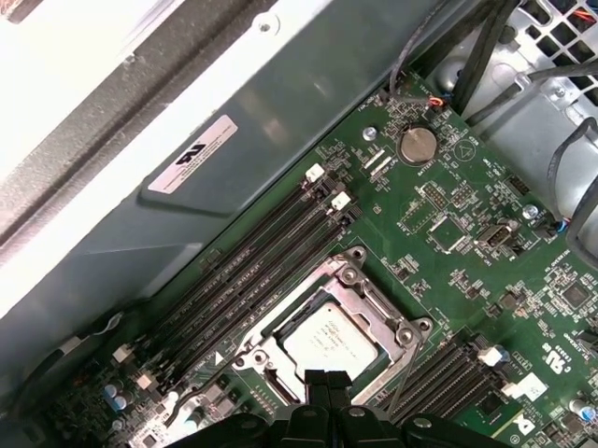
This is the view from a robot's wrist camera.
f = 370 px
- Looking at this photo, what's the depth of the point at [560, 43] in centimeters?
- About 19.9 centimetres.
- Looking at this photo, what's the depth of the point at [406, 213] in centimeters?
- About 21.2 centimetres.
- Looking at this photo, what's the depth of the cpu cover seen at [348, 279] in centimeters?
- About 20.8 centimetres.
- Looking at this photo, what's the depth of the point at [571, 180] in centimeters?
- About 21.9 centimetres.
- Looking at this photo, what's the depth of the point at [489, 91] in centimeters?
- About 22.5 centimetres.
- Looking at this photo, what's the depth of the point at [511, 229] in centimeters?
- About 19.6 centimetres.
